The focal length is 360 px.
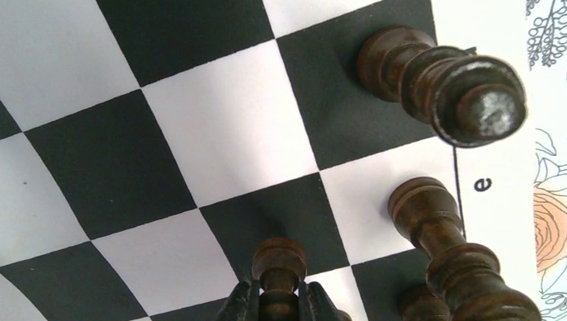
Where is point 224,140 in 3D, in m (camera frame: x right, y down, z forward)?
(-0.016, -0.005, 0.098)

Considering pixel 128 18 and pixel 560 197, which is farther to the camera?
pixel 560 197

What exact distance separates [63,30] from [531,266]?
0.155 metres

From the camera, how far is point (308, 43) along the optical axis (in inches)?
3.49

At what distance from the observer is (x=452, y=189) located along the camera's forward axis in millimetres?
106

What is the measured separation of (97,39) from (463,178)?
0.105m

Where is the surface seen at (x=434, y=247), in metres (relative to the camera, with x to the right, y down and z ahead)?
(0.037, 0.021, 0.087)

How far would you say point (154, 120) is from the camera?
9.5cm

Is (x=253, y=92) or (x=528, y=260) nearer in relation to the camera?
(x=253, y=92)

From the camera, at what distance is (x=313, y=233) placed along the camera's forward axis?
111 millimetres

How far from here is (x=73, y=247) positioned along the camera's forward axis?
0.111 meters

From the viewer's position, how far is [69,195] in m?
0.104

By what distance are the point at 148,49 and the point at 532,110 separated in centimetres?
10.1

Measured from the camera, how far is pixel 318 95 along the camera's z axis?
94 millimetres

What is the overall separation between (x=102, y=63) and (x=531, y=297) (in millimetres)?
155

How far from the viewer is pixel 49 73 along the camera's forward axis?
9.0 cm

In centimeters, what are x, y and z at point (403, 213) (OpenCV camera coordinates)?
(3.3, 1.5, 9.9)

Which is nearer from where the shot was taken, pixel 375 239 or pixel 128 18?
pixel 128 18

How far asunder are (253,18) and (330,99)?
28mm

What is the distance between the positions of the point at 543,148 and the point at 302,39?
0.075 m

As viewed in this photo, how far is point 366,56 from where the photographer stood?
0.085 m
